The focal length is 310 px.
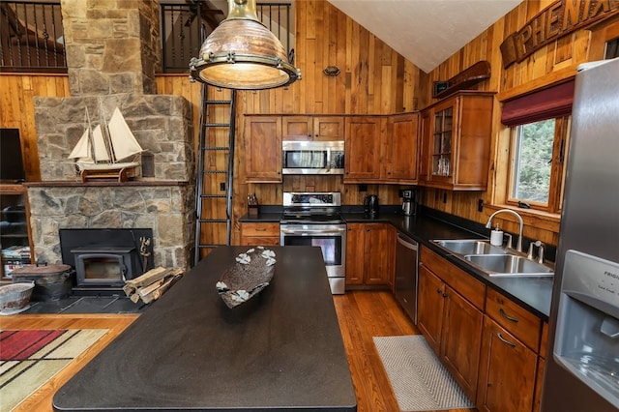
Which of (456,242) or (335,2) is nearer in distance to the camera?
(456,242)

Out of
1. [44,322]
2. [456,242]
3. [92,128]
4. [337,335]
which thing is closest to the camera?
[337,335]

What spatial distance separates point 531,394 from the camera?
1.42 metres

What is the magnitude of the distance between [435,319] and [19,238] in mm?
5078

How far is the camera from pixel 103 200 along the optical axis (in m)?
3.68

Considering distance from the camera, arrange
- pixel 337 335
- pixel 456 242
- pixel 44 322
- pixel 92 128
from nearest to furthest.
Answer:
pixel 337 335 < pixel 456 242 < pixel 44 322 < pixel 92 128

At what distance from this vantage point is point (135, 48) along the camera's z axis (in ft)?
11.8

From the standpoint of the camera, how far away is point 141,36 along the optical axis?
3.61m

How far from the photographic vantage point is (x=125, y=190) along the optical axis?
12.1 ft

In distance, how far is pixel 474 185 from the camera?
2732 millimetres

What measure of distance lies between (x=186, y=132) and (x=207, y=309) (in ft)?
9.76

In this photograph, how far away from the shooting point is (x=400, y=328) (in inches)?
118

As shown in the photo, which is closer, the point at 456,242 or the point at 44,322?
the point at 456,242

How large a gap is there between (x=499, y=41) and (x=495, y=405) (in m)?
2.67

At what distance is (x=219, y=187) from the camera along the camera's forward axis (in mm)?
4195

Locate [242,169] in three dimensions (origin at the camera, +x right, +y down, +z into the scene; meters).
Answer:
(-0.89, -0.48, 4.14)

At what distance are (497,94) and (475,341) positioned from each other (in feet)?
6.46

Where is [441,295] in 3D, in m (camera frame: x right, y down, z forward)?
(0.98, 0.66, 2.32)

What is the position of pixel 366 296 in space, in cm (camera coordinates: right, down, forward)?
(68, 108, 373)

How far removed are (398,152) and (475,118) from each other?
1173 millimetres

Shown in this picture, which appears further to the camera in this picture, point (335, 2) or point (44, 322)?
point (335, 2)

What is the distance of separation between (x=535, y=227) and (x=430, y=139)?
1417 millimetres

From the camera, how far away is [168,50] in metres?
5.27
